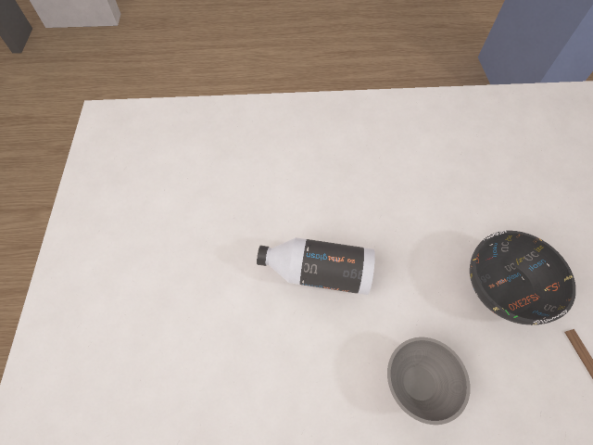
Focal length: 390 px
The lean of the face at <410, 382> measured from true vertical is 90 deg.
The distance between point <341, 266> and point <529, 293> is 299 mm.
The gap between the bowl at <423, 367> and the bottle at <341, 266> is 80 mm.
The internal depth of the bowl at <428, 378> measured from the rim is 40 mm.
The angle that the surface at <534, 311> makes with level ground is 47 deg.
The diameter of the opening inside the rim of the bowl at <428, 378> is 95 mm.
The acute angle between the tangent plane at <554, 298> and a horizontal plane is 61 deg.
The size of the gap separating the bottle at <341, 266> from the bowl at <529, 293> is 142 mm.
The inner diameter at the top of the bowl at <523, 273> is 132 mm.
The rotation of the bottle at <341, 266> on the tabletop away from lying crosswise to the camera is 9 deg.
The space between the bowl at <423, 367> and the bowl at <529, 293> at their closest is 86 mm.
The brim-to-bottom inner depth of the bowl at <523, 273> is 51 mm.
